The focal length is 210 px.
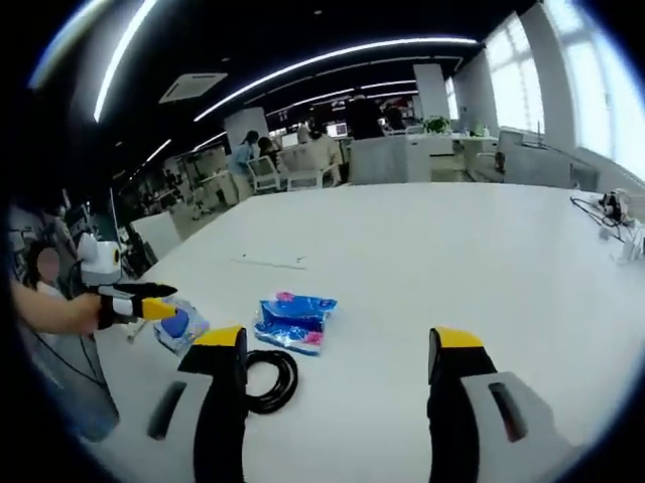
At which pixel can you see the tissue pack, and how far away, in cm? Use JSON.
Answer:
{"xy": [294, 320], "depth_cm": 33.5}

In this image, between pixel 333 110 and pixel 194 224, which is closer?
pixel 333 110

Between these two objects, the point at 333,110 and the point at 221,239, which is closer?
the point at 221,239

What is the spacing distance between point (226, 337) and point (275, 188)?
3.19m

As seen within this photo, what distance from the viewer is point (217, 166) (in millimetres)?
4939

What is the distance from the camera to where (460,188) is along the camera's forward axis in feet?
2.45

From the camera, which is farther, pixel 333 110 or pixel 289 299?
pixel 333 110

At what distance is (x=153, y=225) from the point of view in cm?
166.0

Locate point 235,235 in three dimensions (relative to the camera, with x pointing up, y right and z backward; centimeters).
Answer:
(-0.1, -37.2, -75.6)

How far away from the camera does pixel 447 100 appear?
4061 mm

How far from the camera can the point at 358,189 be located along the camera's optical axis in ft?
3.12

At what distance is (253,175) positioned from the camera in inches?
120.43

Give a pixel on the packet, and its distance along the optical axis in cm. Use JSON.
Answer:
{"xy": [179, 327], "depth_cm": 34.6}

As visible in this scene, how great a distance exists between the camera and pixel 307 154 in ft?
7.52

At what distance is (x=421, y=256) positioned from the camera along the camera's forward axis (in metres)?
0.45

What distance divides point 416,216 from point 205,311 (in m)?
0.63

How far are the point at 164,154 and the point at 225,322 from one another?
5.71 m

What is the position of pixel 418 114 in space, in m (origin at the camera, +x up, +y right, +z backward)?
(3.233, 2.284, -4.652)

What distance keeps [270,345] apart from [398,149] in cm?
144.6
